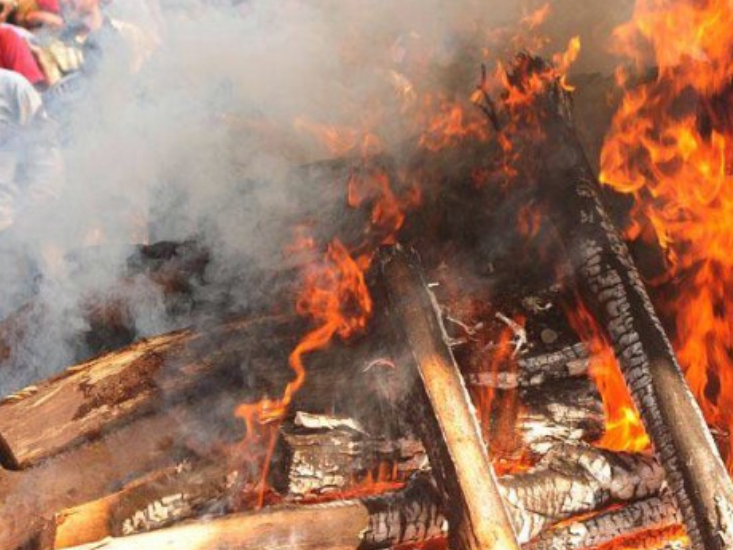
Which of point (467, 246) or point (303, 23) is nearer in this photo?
point (467, 246)

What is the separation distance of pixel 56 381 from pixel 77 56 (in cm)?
505

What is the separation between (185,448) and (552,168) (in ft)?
4.98

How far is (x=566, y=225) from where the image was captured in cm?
427

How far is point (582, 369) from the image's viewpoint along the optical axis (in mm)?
4080

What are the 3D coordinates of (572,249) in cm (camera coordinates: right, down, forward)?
(66, -8, 421)

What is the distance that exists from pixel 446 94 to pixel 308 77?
23.7 inches

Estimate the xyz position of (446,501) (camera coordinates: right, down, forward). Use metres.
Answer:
(0.22, 0.62, 3.62)

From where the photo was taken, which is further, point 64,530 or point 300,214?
point 300,214

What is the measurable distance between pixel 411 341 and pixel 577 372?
1.86 feet

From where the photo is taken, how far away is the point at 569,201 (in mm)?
4298

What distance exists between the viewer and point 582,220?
4236mm

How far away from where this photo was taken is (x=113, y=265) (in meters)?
4.48

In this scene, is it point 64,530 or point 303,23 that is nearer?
point 64,530

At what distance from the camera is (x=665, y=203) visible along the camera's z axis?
4544 millimetres

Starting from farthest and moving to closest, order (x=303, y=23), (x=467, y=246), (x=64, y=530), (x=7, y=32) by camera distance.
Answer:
1. (x=7, y=32)
2. (x=303, y=23)
3. (x=467, y=246)
4. (x=64, y=530)

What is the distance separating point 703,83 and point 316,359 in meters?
1.71

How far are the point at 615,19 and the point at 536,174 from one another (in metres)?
1.33

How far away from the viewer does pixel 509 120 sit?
4522mm

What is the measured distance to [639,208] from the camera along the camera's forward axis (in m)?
4.57

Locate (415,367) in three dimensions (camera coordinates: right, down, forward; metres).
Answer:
(0.14, 0.27, 3.84)

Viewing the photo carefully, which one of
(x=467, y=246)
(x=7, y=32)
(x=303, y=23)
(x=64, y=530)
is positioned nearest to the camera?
(x=64, y=530)

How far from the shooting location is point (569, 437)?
4024 millimetres
